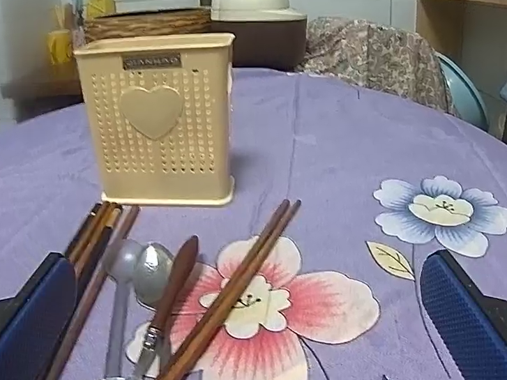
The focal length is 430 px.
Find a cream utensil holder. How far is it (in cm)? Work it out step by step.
Location: (155, 93)
Edge pixels: (88, 119), (228, 119)
Apparent size = 228 - 88 = 140 px
True size ≈ 13.1 cm
Distance = focal length * true size / apparent size = 430 * 13.1 / 140 = 40.2 cm
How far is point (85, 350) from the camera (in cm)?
23.0
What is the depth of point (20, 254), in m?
0.321
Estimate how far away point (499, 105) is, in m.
1.171
